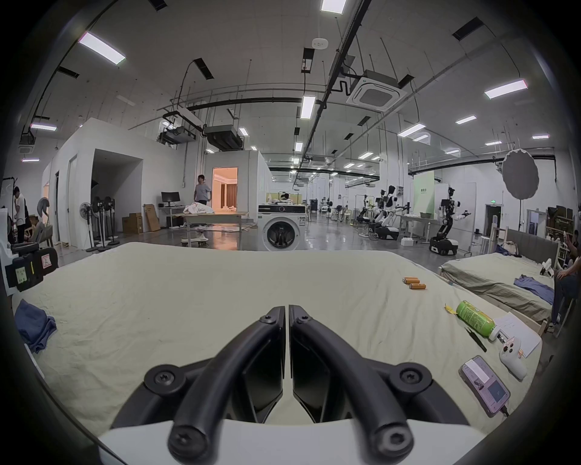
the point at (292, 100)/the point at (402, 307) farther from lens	The point at (292, 100)
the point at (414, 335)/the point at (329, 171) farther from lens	The point at (329, 171)
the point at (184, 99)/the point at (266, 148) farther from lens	The point at (266, 148)
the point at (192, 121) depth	12.6 feet
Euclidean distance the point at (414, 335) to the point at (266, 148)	31.9 feet
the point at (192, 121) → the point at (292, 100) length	9.7 feet
